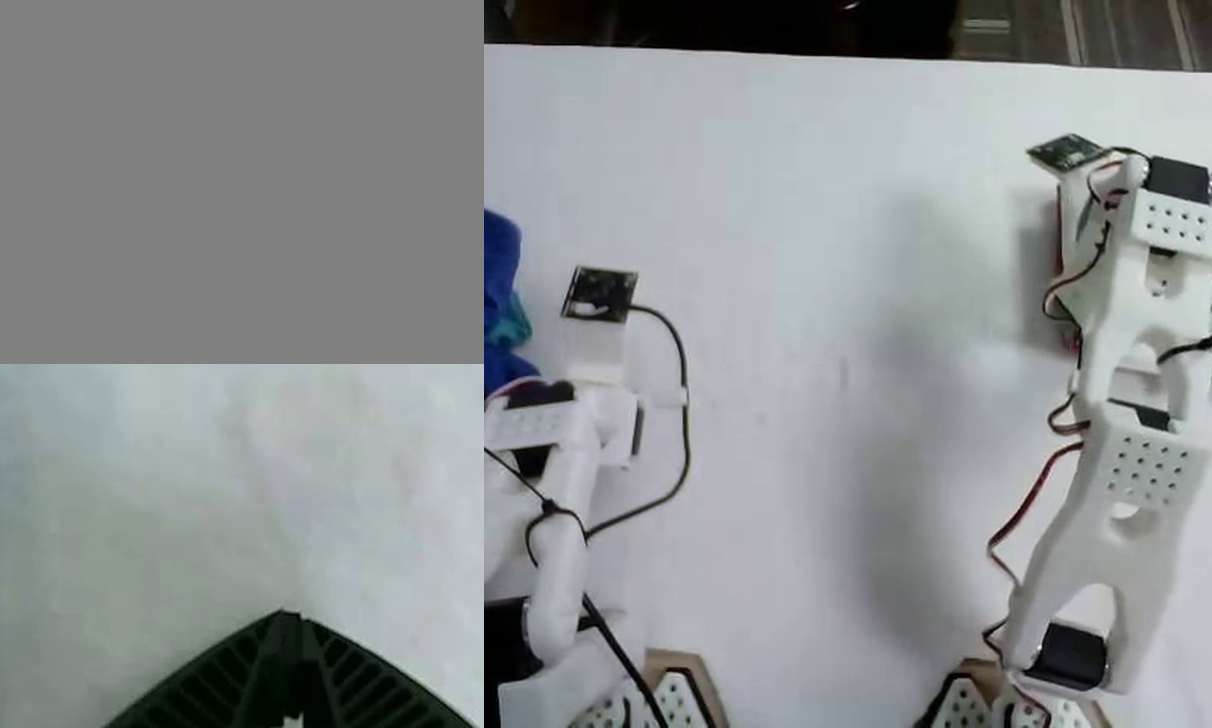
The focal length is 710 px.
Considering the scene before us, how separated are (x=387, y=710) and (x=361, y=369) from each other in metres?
0.056

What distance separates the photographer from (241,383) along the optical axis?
0.399ft

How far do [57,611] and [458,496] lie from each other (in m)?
0.074

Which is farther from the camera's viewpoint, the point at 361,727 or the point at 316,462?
the point at 316,462

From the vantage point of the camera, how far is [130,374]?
0.125m

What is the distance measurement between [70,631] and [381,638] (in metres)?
0.056

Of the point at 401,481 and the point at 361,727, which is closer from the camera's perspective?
the point at 361,727

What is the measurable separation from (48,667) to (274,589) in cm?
4.4

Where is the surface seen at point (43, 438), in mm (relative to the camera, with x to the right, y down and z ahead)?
(-34, -19, 129)

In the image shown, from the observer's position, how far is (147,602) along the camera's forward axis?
0.429ft

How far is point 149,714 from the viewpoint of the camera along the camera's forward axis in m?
0.103

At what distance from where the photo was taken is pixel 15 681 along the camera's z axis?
138mm

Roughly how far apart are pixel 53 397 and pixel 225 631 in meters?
0.050

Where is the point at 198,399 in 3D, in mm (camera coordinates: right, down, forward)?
(-7, -25, 123)

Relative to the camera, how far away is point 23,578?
0.134m

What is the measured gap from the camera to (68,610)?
0.134 metres

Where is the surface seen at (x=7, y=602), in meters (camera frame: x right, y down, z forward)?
(-0.042, 0.010, 0.136)

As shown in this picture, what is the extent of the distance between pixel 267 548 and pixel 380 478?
0.076 feet

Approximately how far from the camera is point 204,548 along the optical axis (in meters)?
0.127

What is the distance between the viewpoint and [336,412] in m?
0.119
